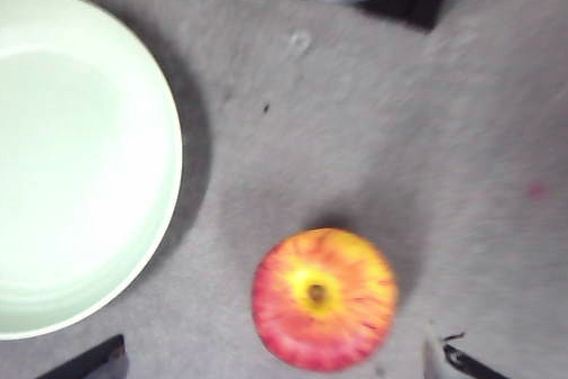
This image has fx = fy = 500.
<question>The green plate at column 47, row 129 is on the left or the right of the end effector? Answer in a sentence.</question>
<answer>In this image, the green plate at column 47, row 129 sits on the gripper's left.</answer>
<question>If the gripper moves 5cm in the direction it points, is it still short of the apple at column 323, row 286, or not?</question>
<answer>yes</answer>
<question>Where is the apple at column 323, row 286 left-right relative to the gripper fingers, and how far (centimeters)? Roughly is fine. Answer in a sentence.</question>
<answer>Seen from the wrist camera, the apple at column 323, row 286 is offset from the fingertips by 2cm right.</answer>
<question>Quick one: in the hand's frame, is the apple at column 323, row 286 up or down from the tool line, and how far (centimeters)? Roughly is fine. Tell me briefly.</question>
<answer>It's 3cm down.</answer>
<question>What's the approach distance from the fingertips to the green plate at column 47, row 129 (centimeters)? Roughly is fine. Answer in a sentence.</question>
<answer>Along the gripper's pointing direction, the green plate at column 47, row 129 lies ahead of the fingertips by 20cm.</answer>
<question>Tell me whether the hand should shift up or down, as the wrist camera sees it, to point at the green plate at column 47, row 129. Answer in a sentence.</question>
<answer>From the wrist cam's viewpoint, getting the tool on the green plate at column 47, row 129 means going up.</answer>
